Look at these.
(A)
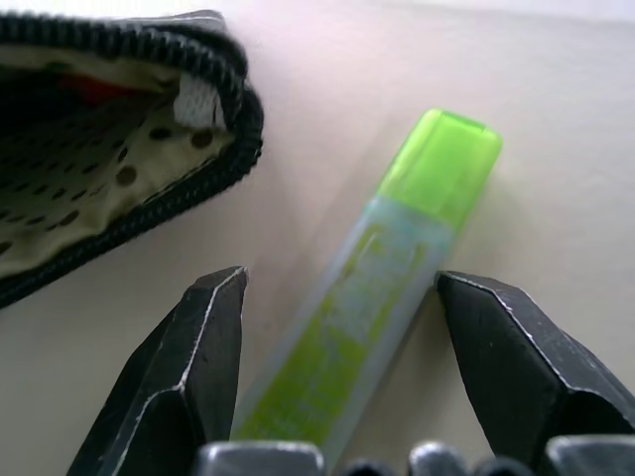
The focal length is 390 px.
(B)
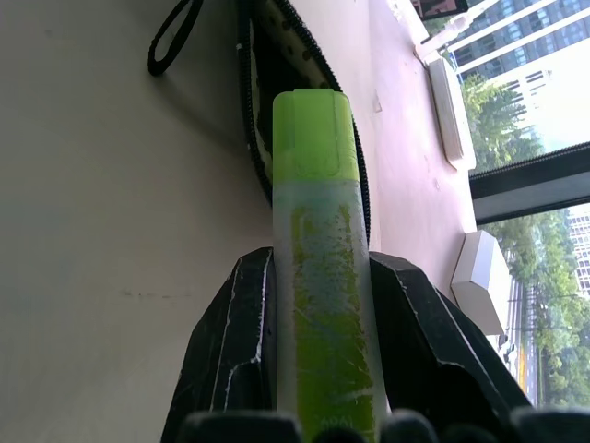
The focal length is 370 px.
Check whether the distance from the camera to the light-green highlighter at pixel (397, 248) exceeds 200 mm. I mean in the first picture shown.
no

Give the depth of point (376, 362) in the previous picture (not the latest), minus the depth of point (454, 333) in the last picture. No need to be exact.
31 mm

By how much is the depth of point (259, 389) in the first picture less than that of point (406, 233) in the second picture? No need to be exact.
289 mm

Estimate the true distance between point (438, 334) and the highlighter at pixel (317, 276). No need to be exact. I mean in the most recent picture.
30 mm

